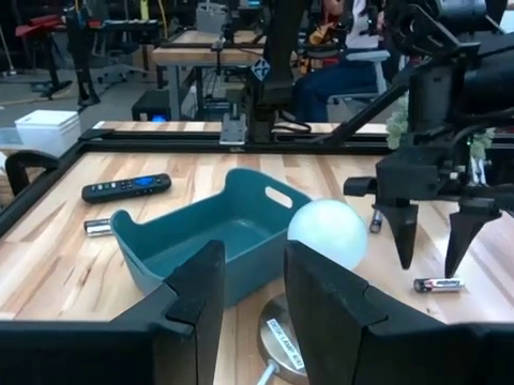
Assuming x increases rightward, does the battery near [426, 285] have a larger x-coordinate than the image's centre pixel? yes
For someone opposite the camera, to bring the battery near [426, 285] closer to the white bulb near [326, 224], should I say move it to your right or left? right
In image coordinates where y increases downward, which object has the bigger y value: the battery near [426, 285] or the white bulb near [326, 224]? the battery
